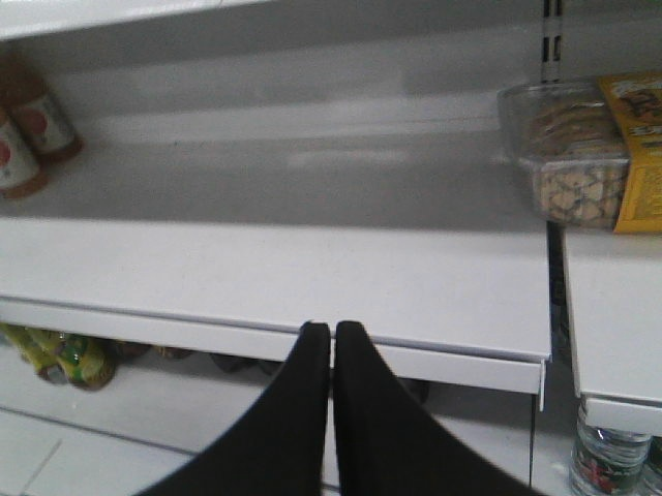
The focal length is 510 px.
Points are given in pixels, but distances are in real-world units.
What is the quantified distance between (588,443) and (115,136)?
2.564ft

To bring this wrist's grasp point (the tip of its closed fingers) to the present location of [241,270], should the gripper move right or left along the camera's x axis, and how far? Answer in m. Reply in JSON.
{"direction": "left", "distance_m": 0.092}

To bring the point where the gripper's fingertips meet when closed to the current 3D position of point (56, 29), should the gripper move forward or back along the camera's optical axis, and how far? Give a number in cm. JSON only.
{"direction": "forward", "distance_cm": 17.2}

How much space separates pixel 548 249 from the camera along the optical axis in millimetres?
456

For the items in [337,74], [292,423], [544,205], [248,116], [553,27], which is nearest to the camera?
[292,423]

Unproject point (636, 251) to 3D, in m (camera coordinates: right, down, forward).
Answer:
(0.249, 0.016, 0.423)

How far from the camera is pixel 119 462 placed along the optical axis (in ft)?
2.334

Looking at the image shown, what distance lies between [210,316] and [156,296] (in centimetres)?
7.4

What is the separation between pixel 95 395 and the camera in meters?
0.816

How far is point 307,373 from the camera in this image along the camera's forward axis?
91 mm

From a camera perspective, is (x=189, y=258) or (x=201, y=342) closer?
(x=201, y=342)

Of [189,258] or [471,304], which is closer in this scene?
[471,304]

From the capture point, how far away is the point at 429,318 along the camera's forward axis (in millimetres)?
412

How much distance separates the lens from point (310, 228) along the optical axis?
54.6cm

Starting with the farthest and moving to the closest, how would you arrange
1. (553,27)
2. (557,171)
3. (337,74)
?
(337,74), (553,27), (557,171)

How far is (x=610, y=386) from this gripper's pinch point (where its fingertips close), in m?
0.288

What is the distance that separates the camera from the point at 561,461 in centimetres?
59.3

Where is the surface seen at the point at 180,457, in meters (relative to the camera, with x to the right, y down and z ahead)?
(-0.208, 0.309, 0.702)

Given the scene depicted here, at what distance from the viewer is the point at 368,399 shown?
0.083 m

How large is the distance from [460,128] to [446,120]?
0.069 ft

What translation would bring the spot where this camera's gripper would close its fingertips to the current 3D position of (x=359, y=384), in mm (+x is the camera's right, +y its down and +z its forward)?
(4, -4, -33)

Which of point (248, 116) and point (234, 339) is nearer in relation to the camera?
point (234, 339)

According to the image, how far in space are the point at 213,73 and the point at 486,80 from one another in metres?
0.359

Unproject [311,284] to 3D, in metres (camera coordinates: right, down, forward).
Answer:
(-0.020, 0.049, 0.473)

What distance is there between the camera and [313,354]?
9.8 cm

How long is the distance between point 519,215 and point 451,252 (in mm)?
83

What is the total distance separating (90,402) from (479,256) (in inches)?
26.23
